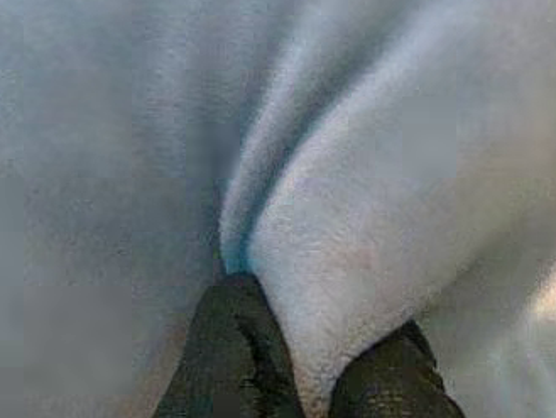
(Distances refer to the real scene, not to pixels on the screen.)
[request] Please compute the straight-line distance between pixel <5, 56> and pixel <190, 383>.
[reply] They're about 6.1 centimetres apart.
[request] Who's farther from the camera here, pixel <320, 215> or pixel <9, 0>?
[reply] The more distant is pixel <9, 0>.
[request] If I drew a straight line from pixel <190, 158> to pixel <9, 0>, how long would it be?
[reply] It's about 3.6 centimetres.
[request] Which one is closer up, pixel <5, 56> or pixel <190, 383>?
[reply] Pixel <190, 383>, it seems.
